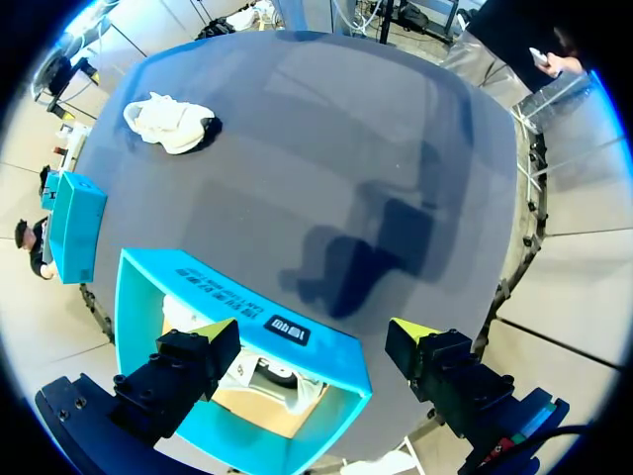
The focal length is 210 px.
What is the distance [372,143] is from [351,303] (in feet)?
0.87

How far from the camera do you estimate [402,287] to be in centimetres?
30.6

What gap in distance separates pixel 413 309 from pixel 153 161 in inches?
24.94

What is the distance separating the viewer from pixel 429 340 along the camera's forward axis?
8.1cm

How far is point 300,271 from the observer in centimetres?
32.2

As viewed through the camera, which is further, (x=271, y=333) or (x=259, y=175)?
(x=259, y=175)

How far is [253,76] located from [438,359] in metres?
0.55

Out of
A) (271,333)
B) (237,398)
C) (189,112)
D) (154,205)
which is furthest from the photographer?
(154,205)

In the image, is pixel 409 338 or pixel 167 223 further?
pixel 167 223

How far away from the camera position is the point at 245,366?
21.8cm

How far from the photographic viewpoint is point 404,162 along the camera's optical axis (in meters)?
0.31

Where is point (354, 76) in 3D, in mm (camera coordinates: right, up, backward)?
(83, 345, -329)

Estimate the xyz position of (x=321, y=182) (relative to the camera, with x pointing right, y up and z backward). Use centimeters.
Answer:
(1.1, 9.5, -32.5)

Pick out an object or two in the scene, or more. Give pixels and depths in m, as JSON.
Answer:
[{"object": "sneaker", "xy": [167, 121], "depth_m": 0.278}]

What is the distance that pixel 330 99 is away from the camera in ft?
1.09

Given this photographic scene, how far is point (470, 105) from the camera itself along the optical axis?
30.2 centimetres

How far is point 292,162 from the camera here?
0.33 metres

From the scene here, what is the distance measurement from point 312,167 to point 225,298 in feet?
0.79
